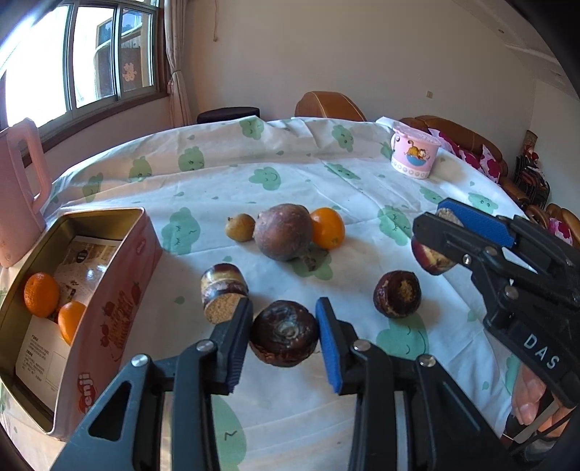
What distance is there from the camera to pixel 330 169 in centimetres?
33.2

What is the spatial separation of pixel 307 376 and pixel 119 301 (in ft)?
0.45

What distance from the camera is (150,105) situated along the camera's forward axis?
1360mm

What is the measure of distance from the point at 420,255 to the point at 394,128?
345mm

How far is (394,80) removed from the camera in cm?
172.5

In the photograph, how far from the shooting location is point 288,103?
2.00m

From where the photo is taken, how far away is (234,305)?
135 millimetres

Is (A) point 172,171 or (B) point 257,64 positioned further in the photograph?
(B) point 257,64

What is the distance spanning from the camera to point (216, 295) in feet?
0.41

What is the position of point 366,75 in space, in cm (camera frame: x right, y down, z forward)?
(89.6, -186.5, 173.9)

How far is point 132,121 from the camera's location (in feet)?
3.91

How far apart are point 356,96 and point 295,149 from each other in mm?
2298

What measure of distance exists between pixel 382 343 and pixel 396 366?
75 millimetres

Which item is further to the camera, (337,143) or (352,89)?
(352,89)

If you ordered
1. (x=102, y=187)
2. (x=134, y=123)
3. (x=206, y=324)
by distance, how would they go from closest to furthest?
(x=206, y=324) → (x=102, y=187) → (x=134, y=123)

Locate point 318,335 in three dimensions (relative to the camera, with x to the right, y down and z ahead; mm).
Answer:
(18, 44, 105)

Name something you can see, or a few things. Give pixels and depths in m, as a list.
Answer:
- pink tin (116,290): 0.119 m
- large brown fruit (283,232): 0.162 m
- dark brown round fruit (285,332): 0.101 m
- orange (328,227): 0.187 m
- cork jar (223,291): 0.128 m
- small yellow fruit (240,227): 0.195 m

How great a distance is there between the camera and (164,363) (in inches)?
2.68
